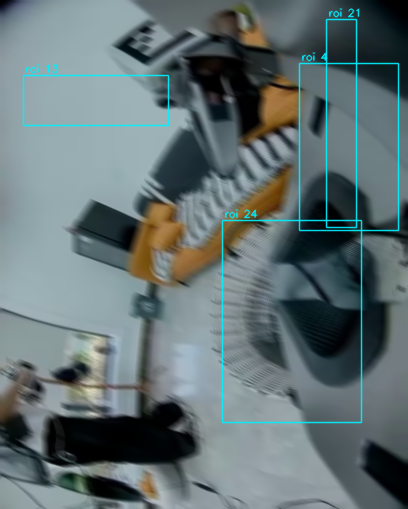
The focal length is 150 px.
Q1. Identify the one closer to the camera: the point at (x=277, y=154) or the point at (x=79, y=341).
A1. point at (x=277, y=154)

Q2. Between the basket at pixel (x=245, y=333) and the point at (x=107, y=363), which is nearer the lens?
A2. basket at pixel (x=245, y=333)

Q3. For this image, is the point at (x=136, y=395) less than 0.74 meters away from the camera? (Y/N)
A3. N

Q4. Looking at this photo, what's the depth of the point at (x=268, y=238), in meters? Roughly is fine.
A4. 0.37

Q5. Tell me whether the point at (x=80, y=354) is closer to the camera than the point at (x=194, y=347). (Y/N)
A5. N

